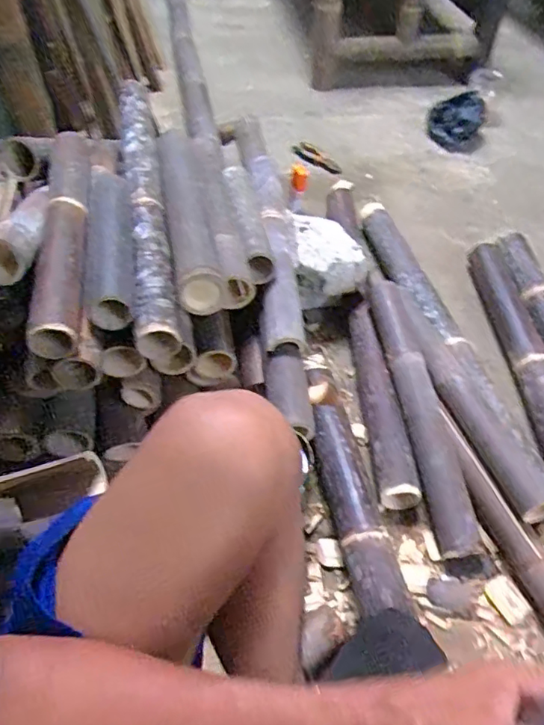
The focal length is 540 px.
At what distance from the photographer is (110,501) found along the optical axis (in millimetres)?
390

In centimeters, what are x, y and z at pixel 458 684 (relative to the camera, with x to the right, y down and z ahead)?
(9.5, 16.4, 27.7)

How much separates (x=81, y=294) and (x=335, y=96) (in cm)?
123.2

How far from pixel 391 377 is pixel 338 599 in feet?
1.25

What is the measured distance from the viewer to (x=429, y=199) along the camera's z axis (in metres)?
1.39

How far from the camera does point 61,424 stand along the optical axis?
889mm

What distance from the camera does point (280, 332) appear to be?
2.900 feet

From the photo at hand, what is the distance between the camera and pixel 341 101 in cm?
165.1

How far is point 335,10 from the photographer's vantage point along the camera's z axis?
1667 millimetres

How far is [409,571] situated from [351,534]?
10.2 centimetres

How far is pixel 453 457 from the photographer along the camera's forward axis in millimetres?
806

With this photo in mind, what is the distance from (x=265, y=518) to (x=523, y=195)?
4.245ft

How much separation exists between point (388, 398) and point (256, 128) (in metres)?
0.95

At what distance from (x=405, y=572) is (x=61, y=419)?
579 millimetres

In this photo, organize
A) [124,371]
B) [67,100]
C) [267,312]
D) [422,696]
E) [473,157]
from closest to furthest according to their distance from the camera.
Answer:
[422,696] → [124,371] → [267,312] → [67,100] → [473,157]

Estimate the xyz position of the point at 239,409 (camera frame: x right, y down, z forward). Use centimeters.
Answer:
(-2.3, 3.4, 39.1)

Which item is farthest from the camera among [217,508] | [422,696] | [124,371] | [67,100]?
[67,100]

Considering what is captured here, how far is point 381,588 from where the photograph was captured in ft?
2.23

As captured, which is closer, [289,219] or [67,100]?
[289,219]

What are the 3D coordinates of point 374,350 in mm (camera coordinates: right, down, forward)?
(190, -23, 1006)

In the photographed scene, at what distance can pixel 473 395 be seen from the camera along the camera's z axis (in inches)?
35.04

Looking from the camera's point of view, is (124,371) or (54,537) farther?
(124,371)

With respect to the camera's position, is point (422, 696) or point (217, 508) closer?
point (422, 696)
